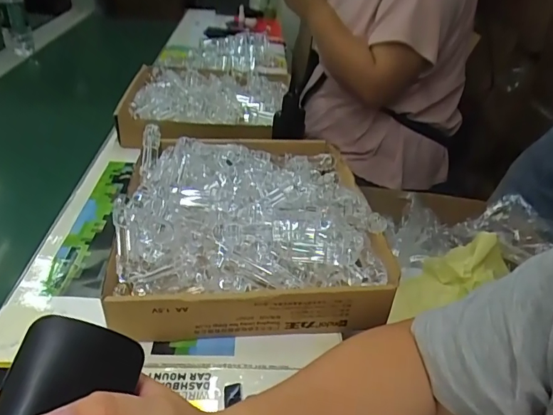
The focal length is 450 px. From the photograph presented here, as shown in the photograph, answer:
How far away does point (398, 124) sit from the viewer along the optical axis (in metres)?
0.94

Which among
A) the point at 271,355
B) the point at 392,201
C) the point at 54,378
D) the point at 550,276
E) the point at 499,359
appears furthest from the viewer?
the point at 392,201

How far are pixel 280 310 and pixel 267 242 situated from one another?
72mm

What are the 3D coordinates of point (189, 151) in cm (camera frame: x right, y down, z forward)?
(-11.3, -7.2, 58.1)

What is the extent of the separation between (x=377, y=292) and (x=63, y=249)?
0.36 m

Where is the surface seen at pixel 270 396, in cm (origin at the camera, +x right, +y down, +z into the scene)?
(-0.4, 12.4, 29.2)

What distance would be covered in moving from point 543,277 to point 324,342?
0.22m

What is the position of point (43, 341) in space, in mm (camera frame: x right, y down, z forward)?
(-106, 61, 202)

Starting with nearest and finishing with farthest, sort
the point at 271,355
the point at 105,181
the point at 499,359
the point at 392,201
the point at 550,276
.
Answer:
the point at 550,276
the point at 499,359
the point at 271,355
the point at 105,181
the point at 392,201

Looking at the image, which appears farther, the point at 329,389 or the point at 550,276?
the point at 329,389

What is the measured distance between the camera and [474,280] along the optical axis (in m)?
0.64

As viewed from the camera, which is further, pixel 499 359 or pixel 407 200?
pixel 407 200

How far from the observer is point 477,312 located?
330 millimetres

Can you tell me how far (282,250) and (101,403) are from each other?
27.9cm

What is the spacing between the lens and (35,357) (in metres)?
0.20

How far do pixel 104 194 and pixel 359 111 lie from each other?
550 mm

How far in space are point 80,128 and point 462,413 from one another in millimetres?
1605

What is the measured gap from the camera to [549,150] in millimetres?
743

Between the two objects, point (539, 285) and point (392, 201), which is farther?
point (392, 201)

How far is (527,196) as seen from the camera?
2.479 feet

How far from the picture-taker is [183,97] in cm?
80.4

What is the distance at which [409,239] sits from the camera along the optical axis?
754mm

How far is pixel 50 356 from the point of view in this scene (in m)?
0.20
